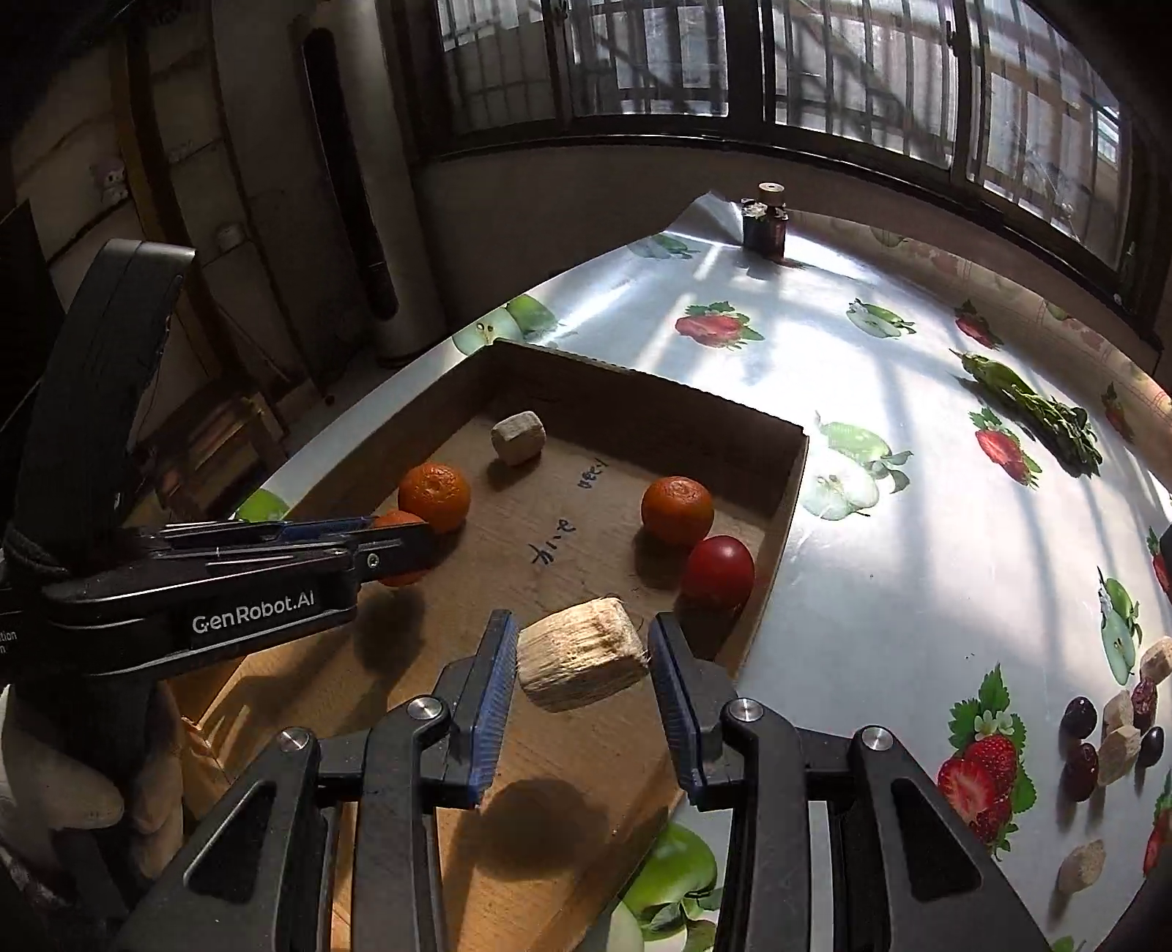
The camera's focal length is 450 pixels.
**Question:** Suppose the red round fruit at 720,572 and the larger orange at 434,496 swapped positions. From the camera's view, which side of the red round fruit at 720,572 would the larger orange at 434,496 sit on, left or right?
**Answer:** right

**Question:** Making a collage where they overlap and the real depth order is kept, which of the dark jar or the larger orange at 434,496 goes in front?
**Answer:** the larger orange

**Question:** Suppose a robot labels objects in order along a horizontal pass, and the larger orange at 434,496 gets a later label than the dark jar. Did it start at the left or right?
**Answer:** right

**Question:** If this image were split down the middle into two tiles, which tile would hold the dark jar, right or left?
**Answer:** right

**Question:** If a card slides sideways across the lens and the red round fruit at 720,572 is still visible after the beige chunk is hidden, which side did the card come from, right or left?
**Answer:** left

**Question:** Is the claim 'the dark jar is nearer the camera than the red round fruit at 720,572' true?
**Answer:** no

